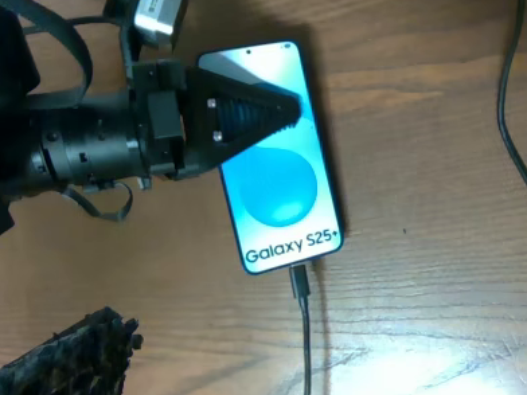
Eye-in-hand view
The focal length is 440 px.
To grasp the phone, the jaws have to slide left.
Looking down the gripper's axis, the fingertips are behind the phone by 20.4 cm.
